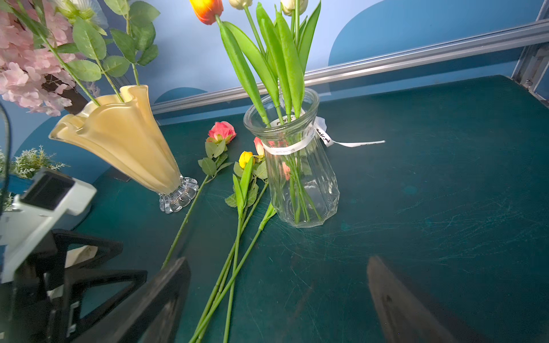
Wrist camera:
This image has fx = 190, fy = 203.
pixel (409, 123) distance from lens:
411 mm.
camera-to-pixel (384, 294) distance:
84 mm.
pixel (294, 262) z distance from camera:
280 mm.
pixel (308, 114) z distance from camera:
201 mm.
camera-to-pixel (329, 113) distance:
532 mm.
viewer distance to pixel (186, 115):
787 mm.
